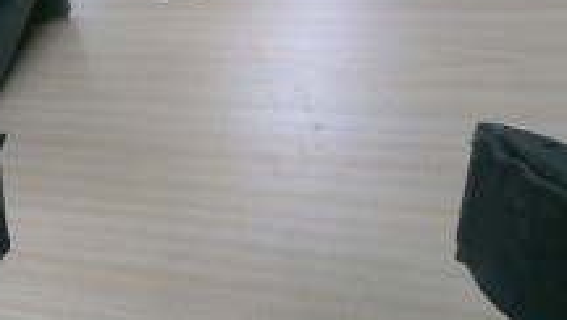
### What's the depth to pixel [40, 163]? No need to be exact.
23cm

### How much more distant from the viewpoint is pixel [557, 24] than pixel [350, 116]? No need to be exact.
5cm

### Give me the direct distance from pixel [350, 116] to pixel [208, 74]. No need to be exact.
7cm

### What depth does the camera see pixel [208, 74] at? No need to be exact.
27cm

